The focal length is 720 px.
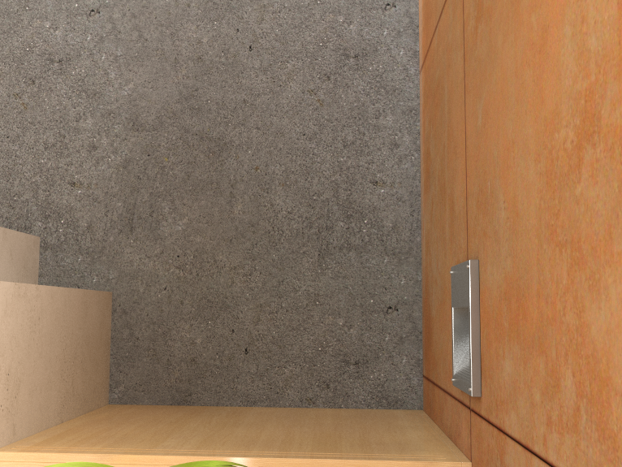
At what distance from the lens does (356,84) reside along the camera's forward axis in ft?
7.80

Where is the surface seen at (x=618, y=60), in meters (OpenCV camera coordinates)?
(0.30, -0.17, 0.72)

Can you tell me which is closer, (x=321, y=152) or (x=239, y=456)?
(x=239, y=456)

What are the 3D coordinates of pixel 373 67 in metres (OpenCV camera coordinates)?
(0.20, -0.54, 2.38)

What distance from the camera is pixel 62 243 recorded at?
2350 mm

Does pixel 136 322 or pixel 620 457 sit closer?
pixel 620 457

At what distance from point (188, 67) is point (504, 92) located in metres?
1.45

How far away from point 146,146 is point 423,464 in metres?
1.42

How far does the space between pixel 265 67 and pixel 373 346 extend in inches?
38.6

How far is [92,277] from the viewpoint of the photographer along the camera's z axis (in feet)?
7.65

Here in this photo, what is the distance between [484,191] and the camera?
1.35 meters

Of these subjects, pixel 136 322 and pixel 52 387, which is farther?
pixel 136 322

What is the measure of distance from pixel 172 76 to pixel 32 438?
4.16 feet

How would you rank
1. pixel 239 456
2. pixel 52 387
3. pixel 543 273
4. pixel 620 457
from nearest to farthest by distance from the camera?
pixel 620 457
pixel 543 273
pixel 239 456
pixel 52 387

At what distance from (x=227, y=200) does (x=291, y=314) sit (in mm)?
428

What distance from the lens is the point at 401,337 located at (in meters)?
2.28

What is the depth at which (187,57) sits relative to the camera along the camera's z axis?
241 cm

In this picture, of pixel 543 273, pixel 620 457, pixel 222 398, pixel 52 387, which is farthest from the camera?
pixel 222 398

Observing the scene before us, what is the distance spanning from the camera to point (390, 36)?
239 cm

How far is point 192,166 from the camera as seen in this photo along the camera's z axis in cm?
236

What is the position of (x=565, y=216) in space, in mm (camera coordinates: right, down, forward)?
(306, -20, 879)

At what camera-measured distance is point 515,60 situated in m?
1.12

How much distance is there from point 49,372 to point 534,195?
132 cm
